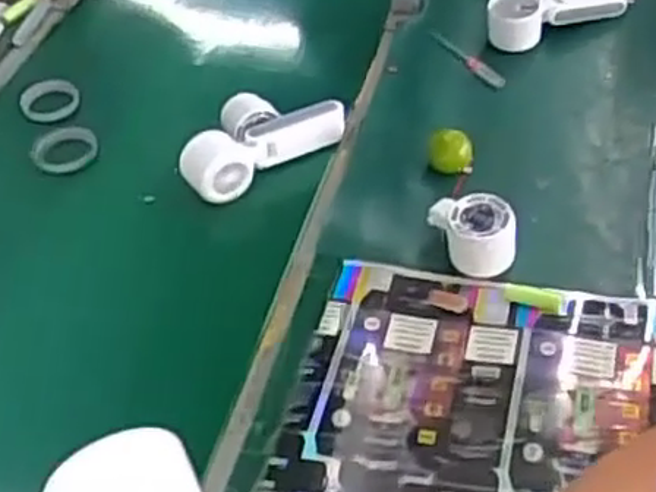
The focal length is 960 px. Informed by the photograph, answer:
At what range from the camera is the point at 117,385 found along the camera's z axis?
107.7 centimetres

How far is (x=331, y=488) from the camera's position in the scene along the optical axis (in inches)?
27.94

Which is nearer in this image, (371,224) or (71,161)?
(371,224)

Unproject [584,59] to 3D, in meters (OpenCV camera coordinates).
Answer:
(0.278, -0.201, 1.007)

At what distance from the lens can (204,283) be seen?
3.469 feet

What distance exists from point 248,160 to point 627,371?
1.309 feet

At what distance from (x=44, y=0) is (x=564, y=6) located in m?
0.631

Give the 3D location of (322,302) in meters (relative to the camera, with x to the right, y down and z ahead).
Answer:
(-0.004, 0.047, 0.826)

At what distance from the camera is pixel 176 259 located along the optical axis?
1.047m

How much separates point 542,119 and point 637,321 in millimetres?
260

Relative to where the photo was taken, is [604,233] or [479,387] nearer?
[479,387]

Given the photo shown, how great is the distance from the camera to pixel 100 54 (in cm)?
112.1

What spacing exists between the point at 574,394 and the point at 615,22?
48.7 centimetres

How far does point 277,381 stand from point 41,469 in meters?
0.424

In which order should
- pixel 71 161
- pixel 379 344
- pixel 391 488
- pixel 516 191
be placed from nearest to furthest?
pixel 391 488
pixel 379 344
pixel 516 191
pixel 71 161

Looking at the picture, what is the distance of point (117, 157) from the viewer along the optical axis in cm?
104.3

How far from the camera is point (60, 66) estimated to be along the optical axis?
42.53 inches

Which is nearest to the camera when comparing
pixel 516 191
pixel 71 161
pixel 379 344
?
pixel 379 344

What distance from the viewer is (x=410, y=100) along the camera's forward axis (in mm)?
979

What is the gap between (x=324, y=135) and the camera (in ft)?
3.159

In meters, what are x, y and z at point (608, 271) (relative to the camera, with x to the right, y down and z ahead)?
(0.240, 0.022, 0.810)

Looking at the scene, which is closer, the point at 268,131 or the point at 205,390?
the point at 268,131

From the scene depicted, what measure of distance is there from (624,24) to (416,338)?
1.578 ft
